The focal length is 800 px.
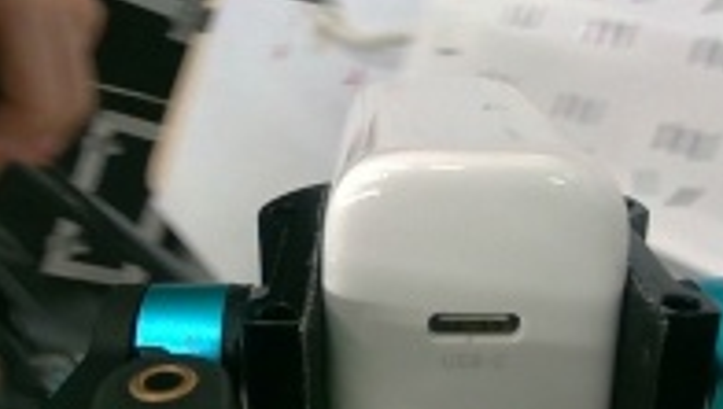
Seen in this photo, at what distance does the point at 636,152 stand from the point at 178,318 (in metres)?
0.176

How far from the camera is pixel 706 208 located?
207 millimetres

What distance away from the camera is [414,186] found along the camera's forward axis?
7.9 centimetres

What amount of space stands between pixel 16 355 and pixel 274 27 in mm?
383

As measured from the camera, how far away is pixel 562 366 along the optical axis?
8.4 cm

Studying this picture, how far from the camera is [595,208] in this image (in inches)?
3.14

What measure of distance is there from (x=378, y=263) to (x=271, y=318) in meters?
0.012

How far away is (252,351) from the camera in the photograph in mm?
78

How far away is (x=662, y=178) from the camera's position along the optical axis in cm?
22.1

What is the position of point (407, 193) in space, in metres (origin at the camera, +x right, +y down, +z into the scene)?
(0.005, -0.001, 0.079)

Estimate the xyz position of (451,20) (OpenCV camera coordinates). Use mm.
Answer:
(35, -72, 314)

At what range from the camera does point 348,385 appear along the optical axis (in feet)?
0.280

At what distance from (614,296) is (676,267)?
14.1 centimetres

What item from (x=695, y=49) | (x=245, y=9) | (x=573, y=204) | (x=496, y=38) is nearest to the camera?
(x=573, y=204)

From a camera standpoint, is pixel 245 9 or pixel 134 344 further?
pixel 245 9

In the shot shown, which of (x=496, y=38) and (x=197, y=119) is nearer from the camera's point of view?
(x=496, y=38)

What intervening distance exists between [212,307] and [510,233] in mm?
33

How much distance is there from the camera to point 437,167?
79 mm

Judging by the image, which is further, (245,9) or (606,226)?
(245,9)

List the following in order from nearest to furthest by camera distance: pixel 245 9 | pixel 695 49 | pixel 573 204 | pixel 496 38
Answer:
pixel 573 204
pixel 695 49
pixel 496 38
pixel 245 9

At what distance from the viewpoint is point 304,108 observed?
0.451 m

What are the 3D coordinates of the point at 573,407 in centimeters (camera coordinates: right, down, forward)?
(2.3, 2.2, 8.5)
